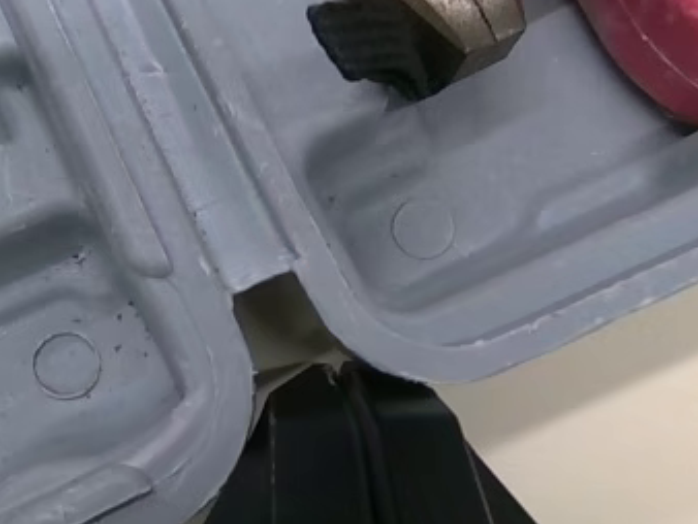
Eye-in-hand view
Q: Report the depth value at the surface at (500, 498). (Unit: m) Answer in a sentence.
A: Along the camera's viewing axis, the surface at (500, 498) is 0.07 m out.
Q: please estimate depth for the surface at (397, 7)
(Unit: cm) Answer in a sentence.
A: The surface at (397, 7) lies at roughly 10 cm from the camera.
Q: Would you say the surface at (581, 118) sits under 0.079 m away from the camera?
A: No
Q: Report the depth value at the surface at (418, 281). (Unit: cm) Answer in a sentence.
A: The z-distance from the camera to the surface at (418, 281) is 10 cm.
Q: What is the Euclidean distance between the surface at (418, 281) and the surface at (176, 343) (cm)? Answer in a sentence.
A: In the real scene, the surface at (418, 281) and the surface at (176, 343) are separated by 4 cm, point to point.
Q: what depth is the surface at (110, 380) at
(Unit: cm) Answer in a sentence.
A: In camera coordinates, the surface at (110, 380) has a depth of 10 cm.
